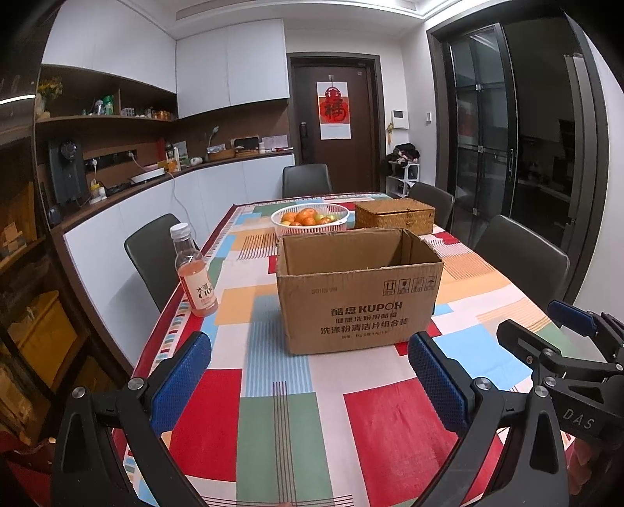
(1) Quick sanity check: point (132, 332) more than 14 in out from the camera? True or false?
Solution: true
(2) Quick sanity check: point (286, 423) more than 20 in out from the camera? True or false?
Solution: false
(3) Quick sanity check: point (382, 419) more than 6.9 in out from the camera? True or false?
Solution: true
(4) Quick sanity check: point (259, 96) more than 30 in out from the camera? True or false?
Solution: true
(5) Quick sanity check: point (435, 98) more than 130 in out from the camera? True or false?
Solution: false
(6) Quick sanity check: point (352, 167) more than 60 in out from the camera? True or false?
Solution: true
